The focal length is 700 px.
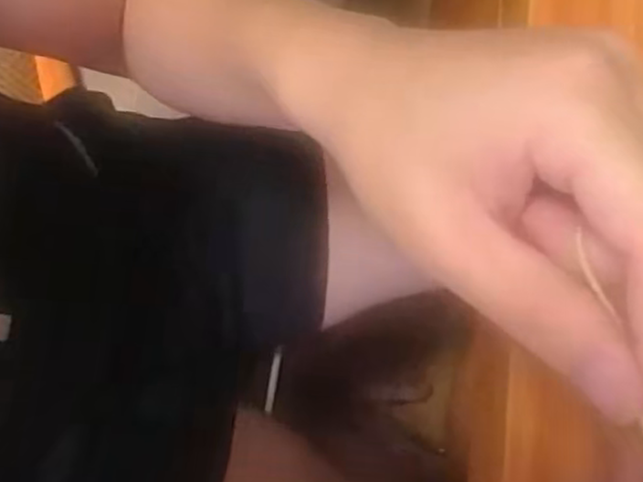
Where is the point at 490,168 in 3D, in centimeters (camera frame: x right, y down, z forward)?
(4.1, -1.8, 16.7)

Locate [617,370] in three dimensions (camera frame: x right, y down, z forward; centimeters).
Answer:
(6.6, 2.8, 16.1)

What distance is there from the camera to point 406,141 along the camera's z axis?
0.179m

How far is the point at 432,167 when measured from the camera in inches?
6.92

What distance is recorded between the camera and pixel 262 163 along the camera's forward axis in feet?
1.811

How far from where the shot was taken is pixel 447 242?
180mm

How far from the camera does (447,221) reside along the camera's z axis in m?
0.178

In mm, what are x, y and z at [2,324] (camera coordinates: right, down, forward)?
(-187, 46, 415)

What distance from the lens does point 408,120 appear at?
17.9cm

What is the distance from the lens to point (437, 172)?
0.176m

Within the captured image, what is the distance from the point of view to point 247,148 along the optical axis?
0.560m

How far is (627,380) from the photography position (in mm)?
160
